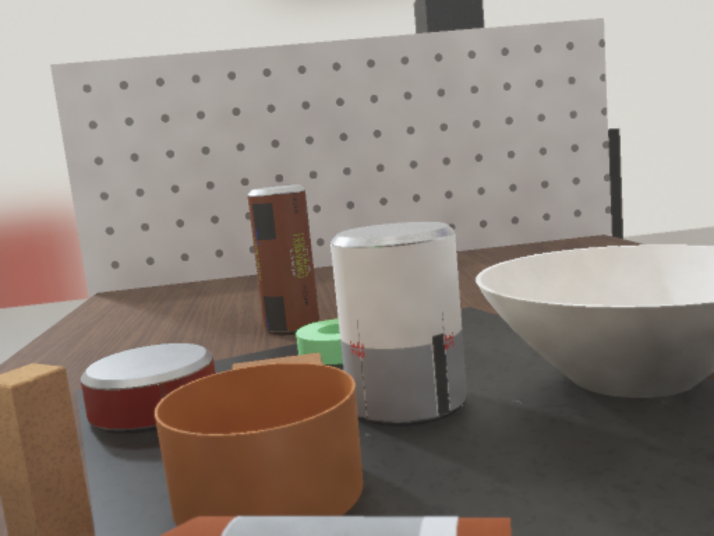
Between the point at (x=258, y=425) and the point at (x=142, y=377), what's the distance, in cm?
9 centimeters

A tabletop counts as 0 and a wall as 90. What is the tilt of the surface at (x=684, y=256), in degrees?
63 deg

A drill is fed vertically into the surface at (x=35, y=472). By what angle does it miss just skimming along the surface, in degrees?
0 deg

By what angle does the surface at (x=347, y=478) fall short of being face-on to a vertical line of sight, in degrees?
89 deg

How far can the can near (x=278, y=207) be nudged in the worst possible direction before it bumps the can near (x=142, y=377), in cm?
14 centimeters

